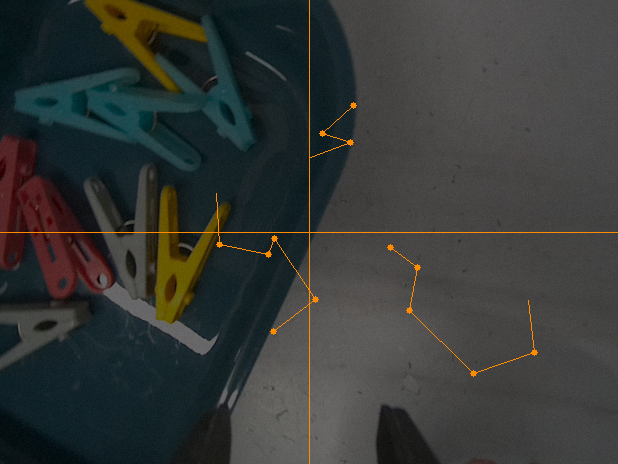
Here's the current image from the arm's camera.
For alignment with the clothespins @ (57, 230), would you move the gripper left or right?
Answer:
Left.
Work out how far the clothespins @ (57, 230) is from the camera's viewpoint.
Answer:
179mm.
